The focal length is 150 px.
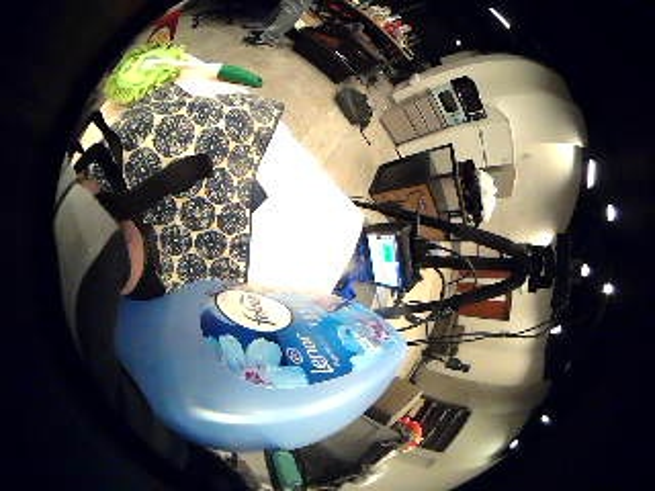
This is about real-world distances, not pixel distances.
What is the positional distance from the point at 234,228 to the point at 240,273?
59 mm

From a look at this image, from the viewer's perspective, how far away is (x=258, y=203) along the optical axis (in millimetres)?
196

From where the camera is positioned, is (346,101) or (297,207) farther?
(346,101)

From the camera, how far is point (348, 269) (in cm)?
29.4

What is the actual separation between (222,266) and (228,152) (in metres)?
0.134

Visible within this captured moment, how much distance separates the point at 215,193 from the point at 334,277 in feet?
0.738

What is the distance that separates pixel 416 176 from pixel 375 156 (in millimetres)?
533

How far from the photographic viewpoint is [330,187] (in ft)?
0.926

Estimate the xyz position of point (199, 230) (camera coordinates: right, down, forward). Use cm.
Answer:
(-14.4, -0.7, 13.4)

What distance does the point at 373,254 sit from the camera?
31.8 centimetres

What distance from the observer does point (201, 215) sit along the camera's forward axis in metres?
0.128

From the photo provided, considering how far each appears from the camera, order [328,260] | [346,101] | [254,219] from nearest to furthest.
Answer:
[254,219]
[328,260]
[346,101]

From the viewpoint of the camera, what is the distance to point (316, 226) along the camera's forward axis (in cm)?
25.7

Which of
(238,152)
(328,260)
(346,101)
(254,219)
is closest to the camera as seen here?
(238,152)

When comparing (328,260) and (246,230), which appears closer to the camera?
(246,230)

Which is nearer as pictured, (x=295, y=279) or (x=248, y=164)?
(x=248, y=164)

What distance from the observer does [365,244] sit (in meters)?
0.318

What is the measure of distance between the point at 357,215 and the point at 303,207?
124 millimetres

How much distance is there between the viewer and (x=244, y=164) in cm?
15.8

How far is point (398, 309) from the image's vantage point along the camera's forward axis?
0.281 meters

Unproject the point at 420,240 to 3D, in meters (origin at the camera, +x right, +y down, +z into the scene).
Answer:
(0.155, 0.007, 0.249)

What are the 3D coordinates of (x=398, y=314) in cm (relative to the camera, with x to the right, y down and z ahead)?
(13.3, 15.7, 27.7)

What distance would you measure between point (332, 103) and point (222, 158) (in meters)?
1.297
